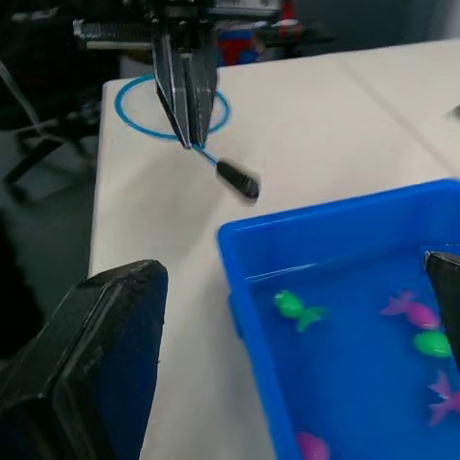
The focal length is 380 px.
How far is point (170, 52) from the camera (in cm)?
19.4
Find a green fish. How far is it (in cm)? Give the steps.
Position in the image: (288, 304)
Endpoints: (274, 302), (314, 321)
Size in the image = sqrt((314 - 274)**2 + (321 - 302)**2) = 44 px
Actual size ~ 3.3 cm
Depth = focal length * actual size / size in the image = 380 * 3.3 / 44 = 28.5 cm
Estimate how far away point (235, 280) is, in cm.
23.3
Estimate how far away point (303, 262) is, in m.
0.284
